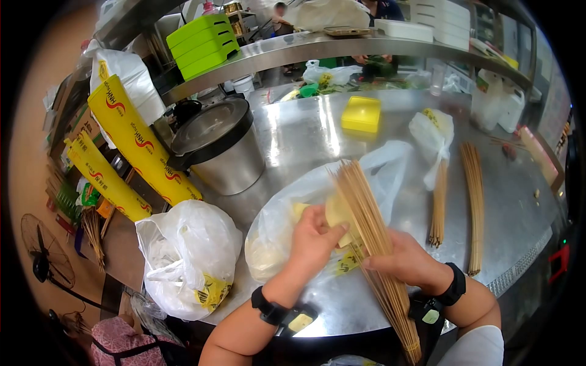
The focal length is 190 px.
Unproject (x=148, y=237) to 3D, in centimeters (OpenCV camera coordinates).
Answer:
(-30.7, 12.7, 29.2)

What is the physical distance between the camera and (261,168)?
1.679ft

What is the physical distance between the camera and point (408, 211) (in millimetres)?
382

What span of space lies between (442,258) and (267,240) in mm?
353

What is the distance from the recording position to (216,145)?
350 millimetres

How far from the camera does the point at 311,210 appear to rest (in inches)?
11.74

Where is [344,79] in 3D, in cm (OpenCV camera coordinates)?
(32.2, -63.1, 106.4)

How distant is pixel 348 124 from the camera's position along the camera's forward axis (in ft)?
1.811

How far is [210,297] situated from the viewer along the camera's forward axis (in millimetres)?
251

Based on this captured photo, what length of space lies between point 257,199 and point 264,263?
19.0 cm

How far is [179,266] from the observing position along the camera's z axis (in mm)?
225

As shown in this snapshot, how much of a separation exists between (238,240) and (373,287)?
0.896 feet

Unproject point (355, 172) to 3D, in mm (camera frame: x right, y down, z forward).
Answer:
(90, -7, 266)

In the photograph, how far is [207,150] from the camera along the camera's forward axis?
0.342 m

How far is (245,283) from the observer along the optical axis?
1.055ft
